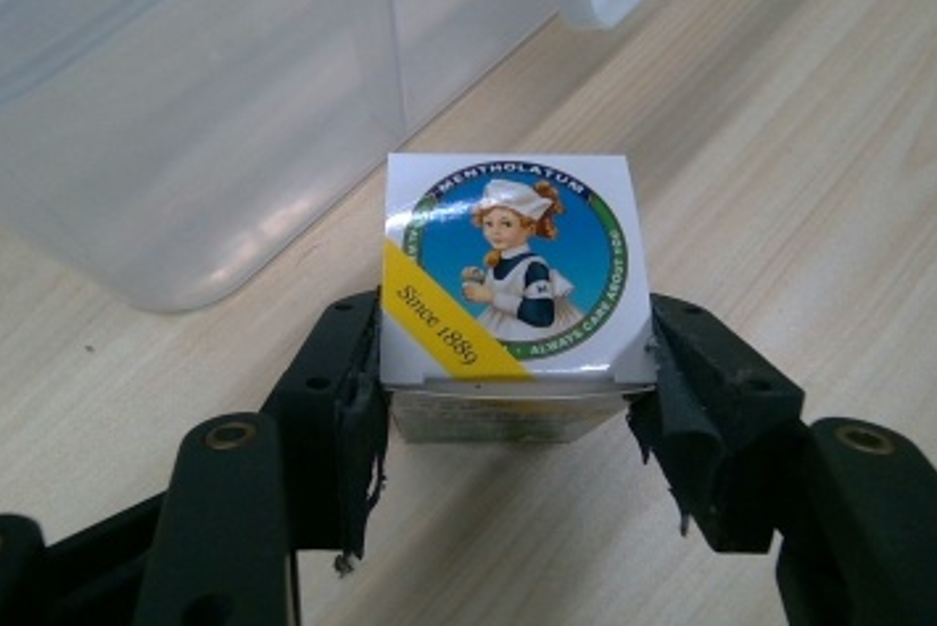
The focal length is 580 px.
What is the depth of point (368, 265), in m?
0.167
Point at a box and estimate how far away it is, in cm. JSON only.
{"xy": [516, 342], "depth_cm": 8.1}
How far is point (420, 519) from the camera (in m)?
0.145
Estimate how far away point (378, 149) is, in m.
0.178
